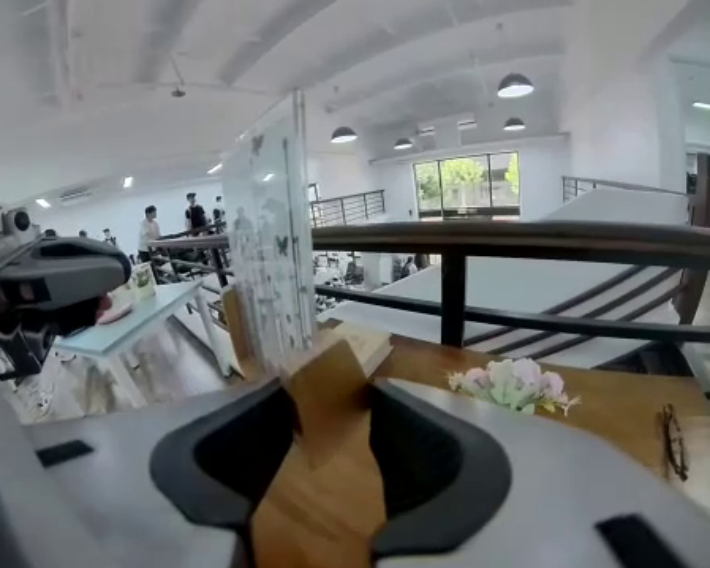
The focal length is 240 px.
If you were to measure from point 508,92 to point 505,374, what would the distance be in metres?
3.796

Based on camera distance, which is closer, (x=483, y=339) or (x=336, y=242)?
(x=336, y=242)

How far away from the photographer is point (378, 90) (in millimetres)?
4145

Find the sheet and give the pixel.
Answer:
(274,239)

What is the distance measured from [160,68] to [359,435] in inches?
179.67

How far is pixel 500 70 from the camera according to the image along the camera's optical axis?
329.4cm

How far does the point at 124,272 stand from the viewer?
0.136m

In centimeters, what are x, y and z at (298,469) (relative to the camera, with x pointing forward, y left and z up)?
(33.7, 8.7, -30.4)

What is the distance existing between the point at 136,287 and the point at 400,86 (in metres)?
5.487

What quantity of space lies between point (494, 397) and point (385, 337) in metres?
0.274

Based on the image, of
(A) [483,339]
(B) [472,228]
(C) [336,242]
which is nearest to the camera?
(B) [472,228]

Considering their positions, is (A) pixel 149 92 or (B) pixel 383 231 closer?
(B) pixel 383 231

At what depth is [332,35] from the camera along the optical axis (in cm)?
256.1

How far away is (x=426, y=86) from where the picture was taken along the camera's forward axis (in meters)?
4.034

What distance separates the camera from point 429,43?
2797 mm

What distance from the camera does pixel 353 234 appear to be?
26.66 inches

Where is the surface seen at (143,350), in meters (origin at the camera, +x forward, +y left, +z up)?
(1.948, 2.184, -0.756)

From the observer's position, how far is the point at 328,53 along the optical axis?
2972 mm
